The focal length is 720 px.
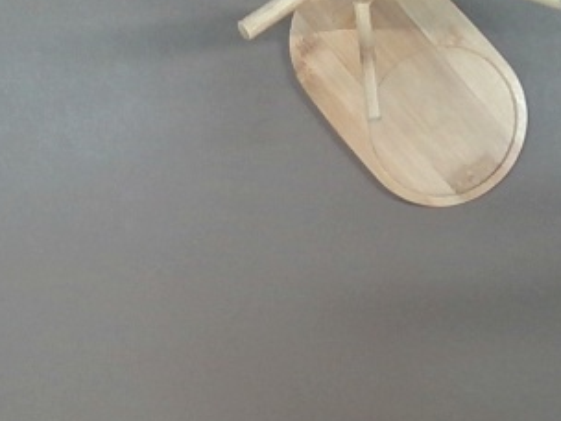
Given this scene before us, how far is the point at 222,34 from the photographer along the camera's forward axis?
59.0 cm

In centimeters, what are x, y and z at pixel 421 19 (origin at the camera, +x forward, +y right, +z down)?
(58.1, 11.1, -15.0)

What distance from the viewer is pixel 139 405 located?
619 millimetres

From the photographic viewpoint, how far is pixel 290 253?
607mm

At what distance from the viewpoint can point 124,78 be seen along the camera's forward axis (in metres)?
0.59

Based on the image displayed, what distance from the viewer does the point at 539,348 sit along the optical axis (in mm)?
619

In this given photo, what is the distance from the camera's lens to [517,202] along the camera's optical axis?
0.61 m

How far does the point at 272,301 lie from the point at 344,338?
7.0cm

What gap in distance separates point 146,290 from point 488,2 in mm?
368

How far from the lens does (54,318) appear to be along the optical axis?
2.000 feet

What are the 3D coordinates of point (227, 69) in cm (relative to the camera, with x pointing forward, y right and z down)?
(59.2, -4.3, -11.4)

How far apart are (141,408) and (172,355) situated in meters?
0.06

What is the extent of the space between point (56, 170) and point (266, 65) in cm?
19.5

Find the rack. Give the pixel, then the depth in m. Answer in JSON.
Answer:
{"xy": [434, 108], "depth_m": 0.588}

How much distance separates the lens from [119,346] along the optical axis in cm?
61.3
